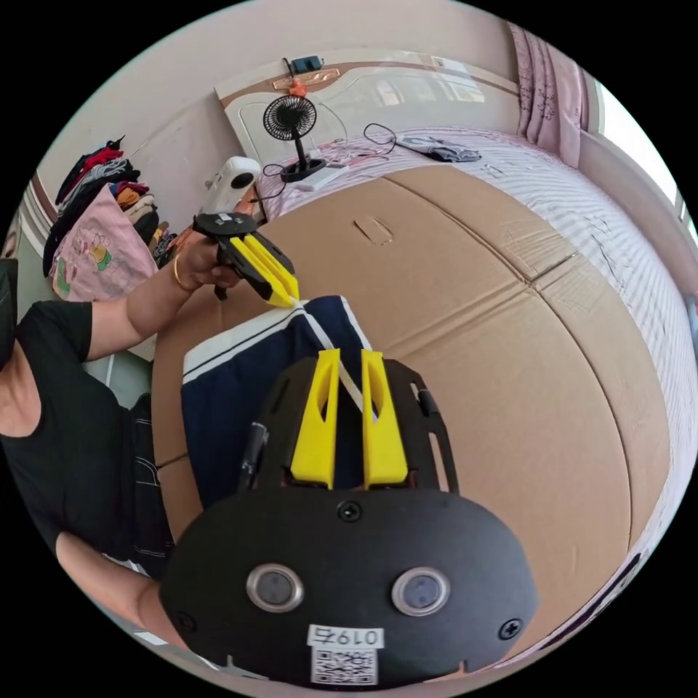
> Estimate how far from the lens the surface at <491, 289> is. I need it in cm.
29 cm
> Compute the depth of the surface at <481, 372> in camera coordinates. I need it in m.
0.24 m
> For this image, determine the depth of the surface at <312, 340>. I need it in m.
0.25 m
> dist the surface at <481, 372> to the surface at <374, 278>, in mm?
232 mm
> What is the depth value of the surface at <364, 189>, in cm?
51 cm
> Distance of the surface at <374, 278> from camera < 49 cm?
yes
